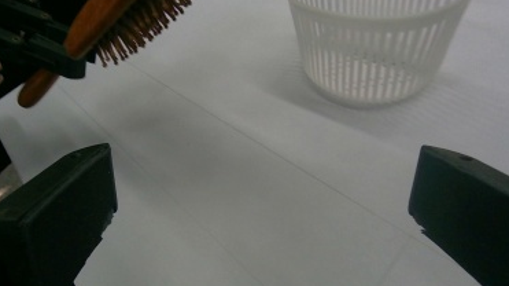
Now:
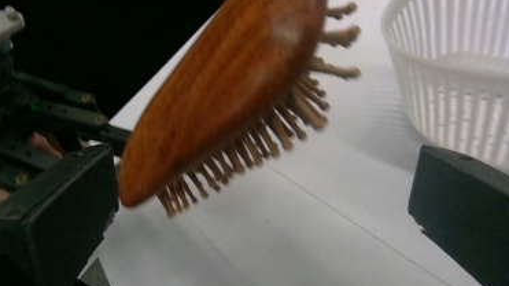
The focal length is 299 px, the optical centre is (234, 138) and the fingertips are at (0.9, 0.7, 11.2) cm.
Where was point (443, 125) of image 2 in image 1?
[330, 74]
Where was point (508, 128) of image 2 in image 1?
[371, 75]
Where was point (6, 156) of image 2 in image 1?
out of view
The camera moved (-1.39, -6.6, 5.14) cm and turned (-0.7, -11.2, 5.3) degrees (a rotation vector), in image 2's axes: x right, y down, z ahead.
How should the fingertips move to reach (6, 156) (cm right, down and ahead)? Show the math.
Match in image 1: out of view, so can't triangulate
Depth ~ 16.8 cm
Right of the camera = (x - centre x) * depth / focal length = (6 - 234) * 16.8 / 299 = -12.8 cm
Down from the camera = (y - centre y) * depth / focal length = (156 - 138) * 16.8 / 299 = 1.0 cm
Offset = (right, down, depth) - fingertips = (-12.8, 1.0, 16.8) - (0.9, 0.7, 11.2) = (-13.7, 0.3, 5.6) cm
If I closed now, would that point be between the fingertips? no
